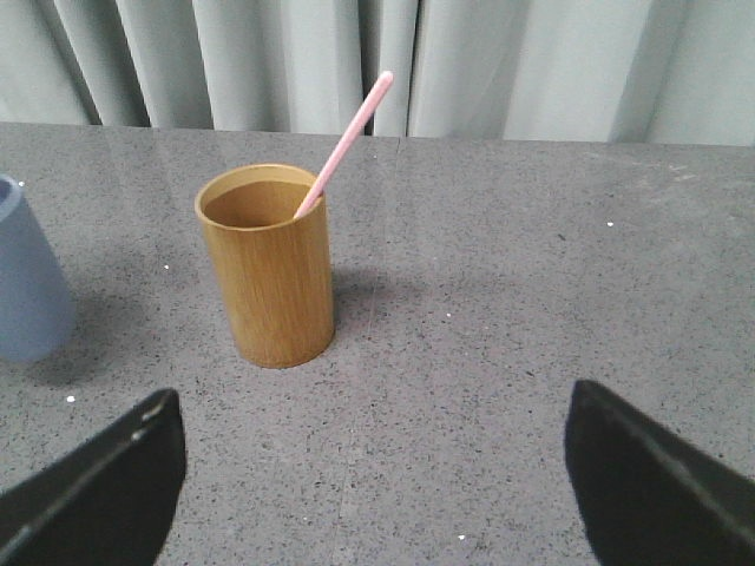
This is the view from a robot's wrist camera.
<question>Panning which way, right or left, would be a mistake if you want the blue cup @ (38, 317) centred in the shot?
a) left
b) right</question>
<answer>b</answer>
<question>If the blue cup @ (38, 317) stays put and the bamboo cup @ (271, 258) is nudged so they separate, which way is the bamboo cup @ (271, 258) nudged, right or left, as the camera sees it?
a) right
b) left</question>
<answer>a</answer>
